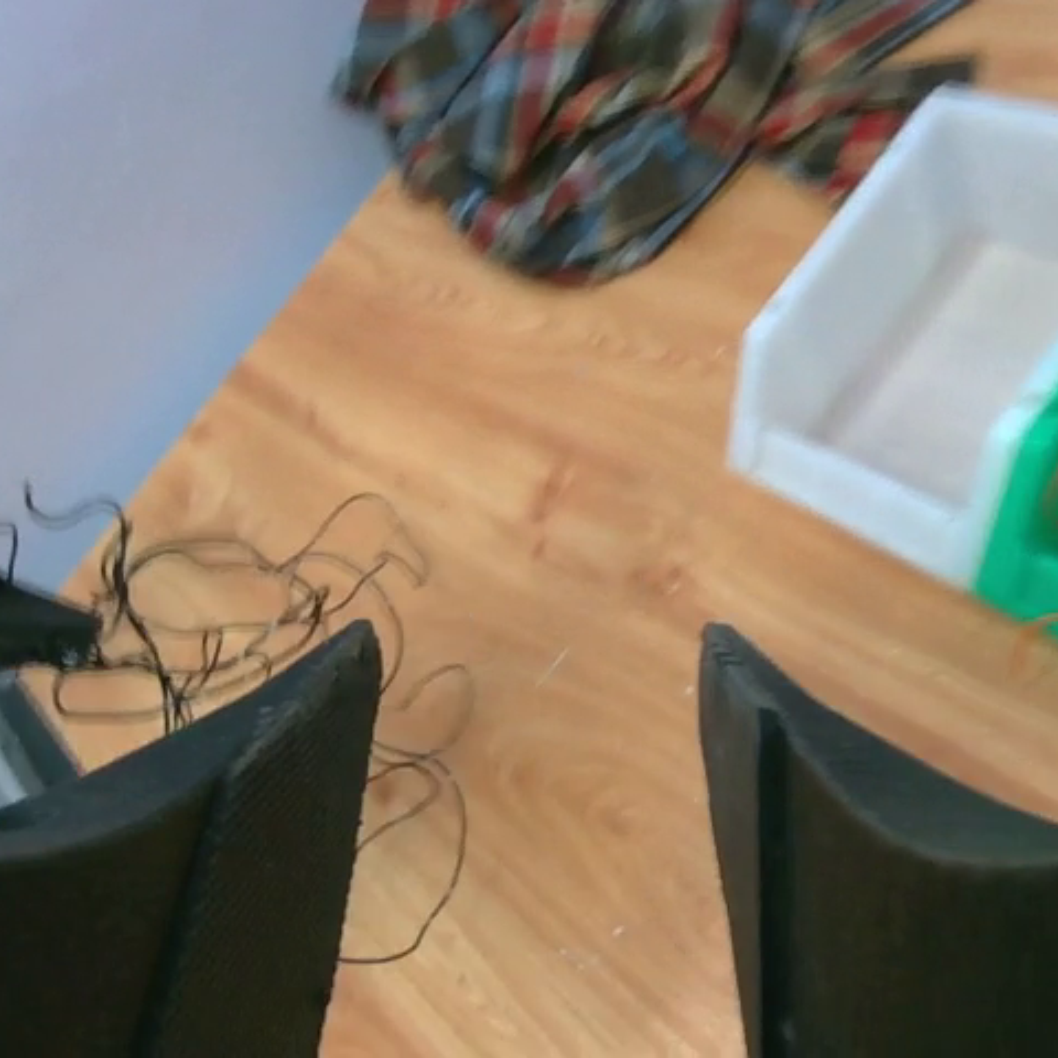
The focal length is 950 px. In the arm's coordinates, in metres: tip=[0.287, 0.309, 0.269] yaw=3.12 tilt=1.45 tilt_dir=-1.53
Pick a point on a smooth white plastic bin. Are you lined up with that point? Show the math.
Smooth white plastic bin: pixel (915, 336)
Spot straight below the gripper: (865, 918)
Offset right in the picture ≈ 0.065 m
Offset up in the picture ≈ 0.250 m
Picture right, in the arm's axes = (cos(yaw), sin(yaw)) = (cos(3.12), sin(3.12)) = (-1.000, 0.022)
Picture up, in the arm's axes = (-sin(yaw), cos(yaw)) = (-0.022, -1.000)
Move = offset right × picture right + offset up × picture up = 0.065 × (-1.000, 0.022) + 0.250 × (-0.022, -1.000) = (-0.071, -0.249) m
Target = tip + move = (0.287, 0.309) + (-0.071, -0.249) = (0.216, 0.060) m
Distance to move = √((-0.071)² + (-0.249)²) = 0.259 m
Lined up (within 0.02 m)? 0.259 ≥ 0.02, so no
